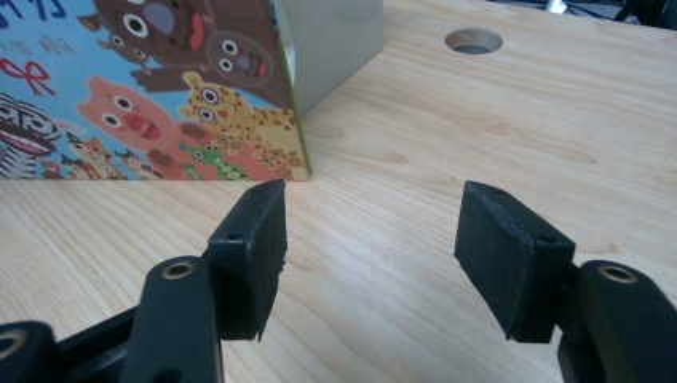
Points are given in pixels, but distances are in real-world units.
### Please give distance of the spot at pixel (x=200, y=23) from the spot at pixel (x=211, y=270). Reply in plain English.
The spot at pixel (x=200, y=23) and the spot at pixel (x=211, y=270) sit about 128mm from each other.

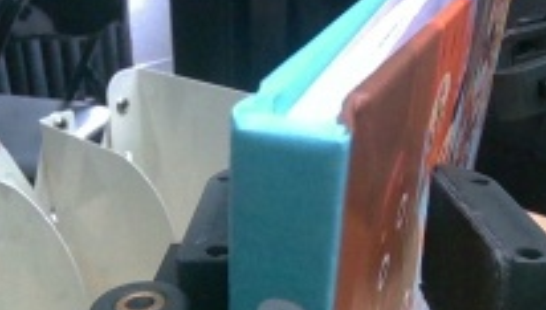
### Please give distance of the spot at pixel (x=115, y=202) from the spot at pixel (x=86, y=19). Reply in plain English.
The spot at pixel (x=115, y=202) and the spot at pixel (x=86, y=19) sit about 860mm from each other.

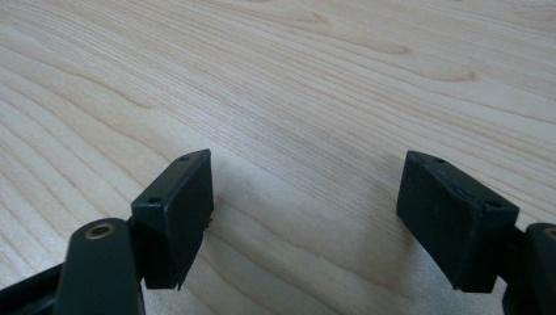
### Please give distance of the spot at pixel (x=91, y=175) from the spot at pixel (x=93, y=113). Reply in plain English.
The spot at pixel (x=91, y=175) and the spot at pixel (x=93, y=113) sit about 32mm from each other.

